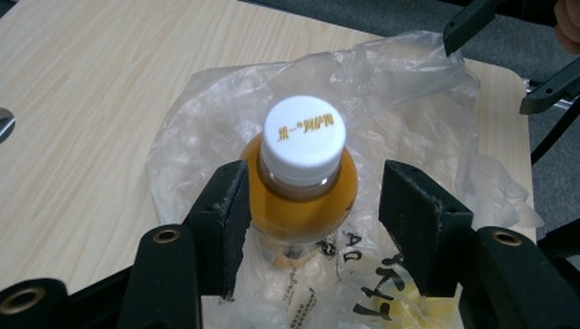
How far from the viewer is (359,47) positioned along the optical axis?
11.34 inches

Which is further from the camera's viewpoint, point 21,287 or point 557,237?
point 557,237

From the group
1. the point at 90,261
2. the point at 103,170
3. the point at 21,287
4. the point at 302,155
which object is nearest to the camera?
the point at 21,287

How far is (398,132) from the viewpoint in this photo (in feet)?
0.979

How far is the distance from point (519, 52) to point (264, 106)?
1428 millimetres

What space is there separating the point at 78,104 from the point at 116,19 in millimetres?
123

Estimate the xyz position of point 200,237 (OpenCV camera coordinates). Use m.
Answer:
(-0.021, 0.017, 0.071)

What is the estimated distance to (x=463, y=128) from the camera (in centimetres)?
28.4

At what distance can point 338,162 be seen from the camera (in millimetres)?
112

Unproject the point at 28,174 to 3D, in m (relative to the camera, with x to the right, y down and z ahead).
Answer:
(-0.234, 0.009, 0.263)

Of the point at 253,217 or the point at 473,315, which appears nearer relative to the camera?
the point at 473,315

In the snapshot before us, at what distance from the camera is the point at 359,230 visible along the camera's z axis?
0.243 metres

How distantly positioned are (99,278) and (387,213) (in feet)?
0.776

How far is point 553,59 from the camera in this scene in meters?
1.213

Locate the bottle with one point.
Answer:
[301, 188]

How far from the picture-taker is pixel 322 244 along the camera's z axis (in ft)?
0.797

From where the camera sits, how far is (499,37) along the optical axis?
49.16 inches

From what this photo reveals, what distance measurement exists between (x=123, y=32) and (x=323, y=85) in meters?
0.247
